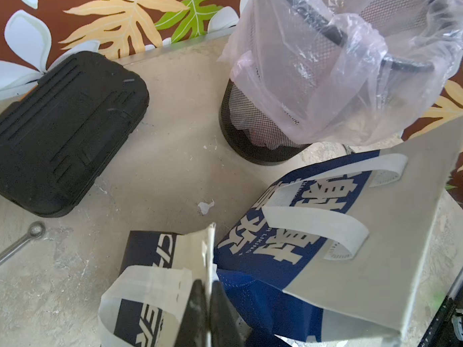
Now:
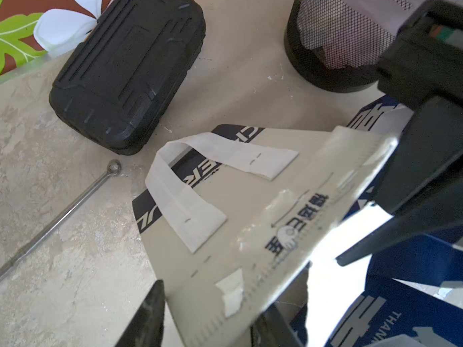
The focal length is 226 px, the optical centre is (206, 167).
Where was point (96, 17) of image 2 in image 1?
[39, 72]
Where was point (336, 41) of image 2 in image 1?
[256, 128]
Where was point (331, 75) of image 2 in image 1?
[254, 150]
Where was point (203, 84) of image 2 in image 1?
[143, 147]
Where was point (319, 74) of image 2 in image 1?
[245, 149]
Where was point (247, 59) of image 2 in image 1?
[186, 128]
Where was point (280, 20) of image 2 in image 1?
[217, 97]
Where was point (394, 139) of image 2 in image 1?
moved
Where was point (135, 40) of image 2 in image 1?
[75, 106]
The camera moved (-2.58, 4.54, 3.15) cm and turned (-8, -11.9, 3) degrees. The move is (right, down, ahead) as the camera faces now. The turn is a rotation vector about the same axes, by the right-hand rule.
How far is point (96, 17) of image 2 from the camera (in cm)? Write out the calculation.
Match in image 1: (39, 72)
Lens distortion: small, but non-square pixels can throw off triangulation
Estimated depth ≈ 42.3 cm
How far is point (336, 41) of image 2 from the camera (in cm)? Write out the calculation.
Match in image 1: (256, 128)
Lens distortion: small, but non-square pixels can throw off triangulation
Estimated depth ≈ 32.1 cm
